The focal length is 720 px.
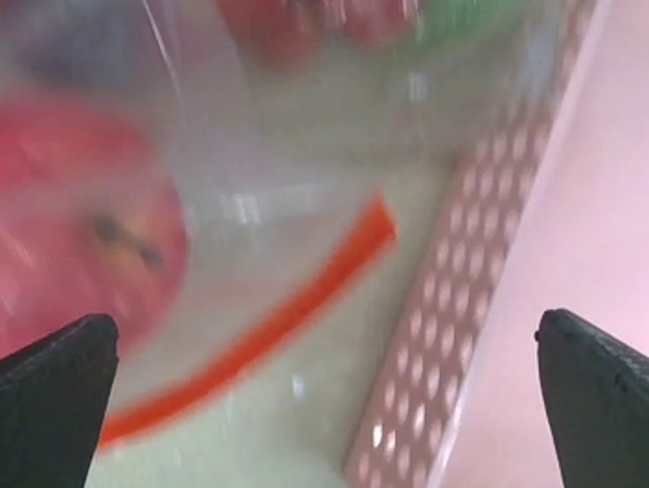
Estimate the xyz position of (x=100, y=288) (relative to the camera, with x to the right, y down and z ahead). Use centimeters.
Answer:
(-5.6, 1.1, 18.2)

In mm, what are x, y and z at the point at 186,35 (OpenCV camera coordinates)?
(-43, -65, 225)

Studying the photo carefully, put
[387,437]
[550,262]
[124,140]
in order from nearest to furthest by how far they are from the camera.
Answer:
[124,140], [387,437], [550,262]

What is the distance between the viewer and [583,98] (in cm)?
31.8

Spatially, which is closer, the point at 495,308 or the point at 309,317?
the point at 309,317

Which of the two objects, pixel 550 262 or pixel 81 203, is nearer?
pixel 81 203

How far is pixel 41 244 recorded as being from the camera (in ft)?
0.565

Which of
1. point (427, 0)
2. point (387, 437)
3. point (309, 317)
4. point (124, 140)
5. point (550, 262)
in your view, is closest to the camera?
point (309, 317)

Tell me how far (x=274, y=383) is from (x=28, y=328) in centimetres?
13.6

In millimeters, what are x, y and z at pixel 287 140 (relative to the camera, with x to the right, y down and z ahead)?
(-14, -41, 283)

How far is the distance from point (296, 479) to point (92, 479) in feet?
0.261

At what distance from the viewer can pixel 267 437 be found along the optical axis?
0.295 m

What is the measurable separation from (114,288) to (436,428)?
4.51 inches

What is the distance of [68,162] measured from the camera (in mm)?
177

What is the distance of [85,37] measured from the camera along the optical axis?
217 mm

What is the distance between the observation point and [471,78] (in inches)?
8.81

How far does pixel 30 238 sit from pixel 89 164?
0.023m

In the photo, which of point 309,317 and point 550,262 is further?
point 550,262

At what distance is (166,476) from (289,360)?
0.065 meters

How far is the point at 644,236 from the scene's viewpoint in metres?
0.334

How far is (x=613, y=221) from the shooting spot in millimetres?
329

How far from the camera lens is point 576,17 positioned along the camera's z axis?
23.3cm

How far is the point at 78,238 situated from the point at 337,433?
0.163 meters
